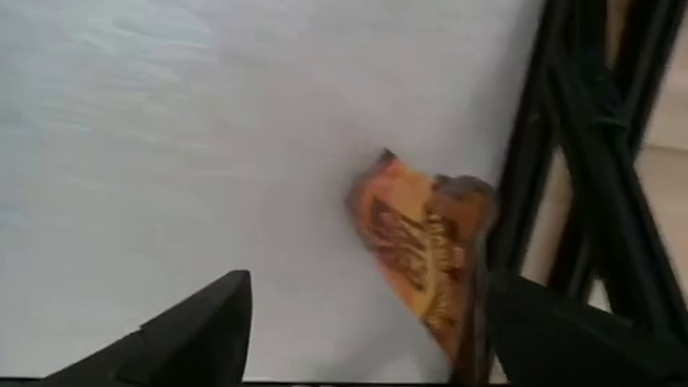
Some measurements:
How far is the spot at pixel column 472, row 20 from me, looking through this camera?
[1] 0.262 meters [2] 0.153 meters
[1] 0.262 meters
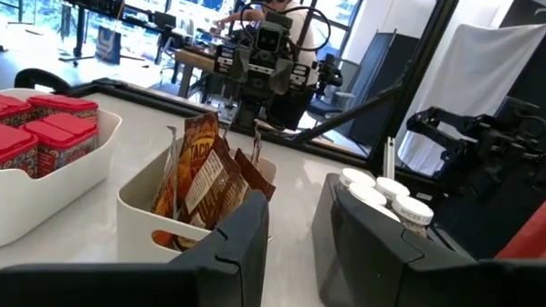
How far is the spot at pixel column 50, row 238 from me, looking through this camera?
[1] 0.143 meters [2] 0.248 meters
[2] 0.248 meters
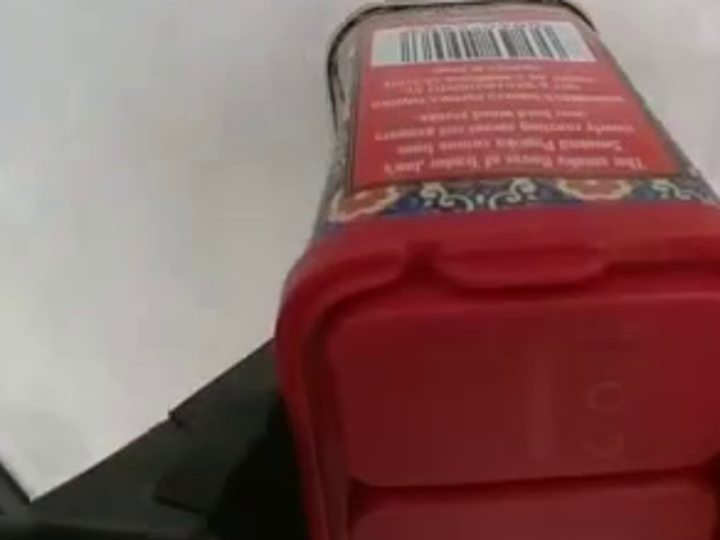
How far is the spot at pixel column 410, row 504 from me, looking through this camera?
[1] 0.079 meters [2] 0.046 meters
[1] 0.079 meters
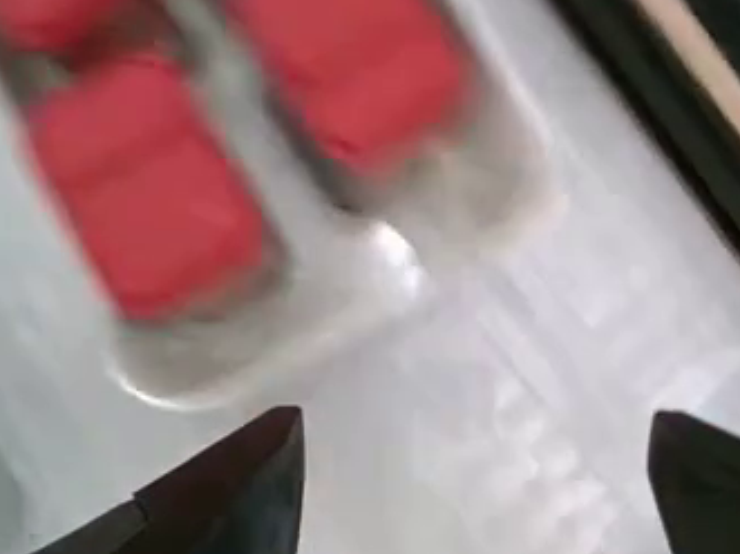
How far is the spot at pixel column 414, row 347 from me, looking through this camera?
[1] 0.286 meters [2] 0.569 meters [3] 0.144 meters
[1] 0.286 meters
